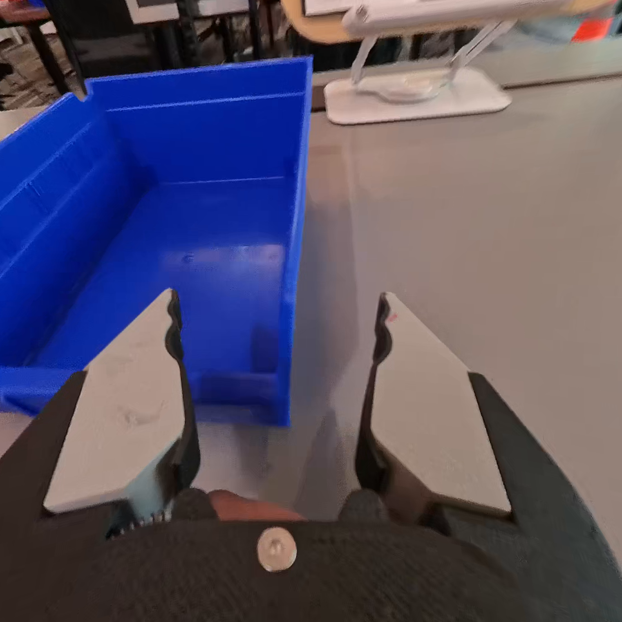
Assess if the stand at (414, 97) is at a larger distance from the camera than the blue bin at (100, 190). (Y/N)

Y.

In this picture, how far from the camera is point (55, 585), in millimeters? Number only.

42

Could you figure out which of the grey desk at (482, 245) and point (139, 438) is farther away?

grey desk at (482, 245)

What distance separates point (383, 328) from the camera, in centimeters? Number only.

11

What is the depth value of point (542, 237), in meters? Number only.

0.28

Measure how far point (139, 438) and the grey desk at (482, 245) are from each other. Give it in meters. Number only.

0.28

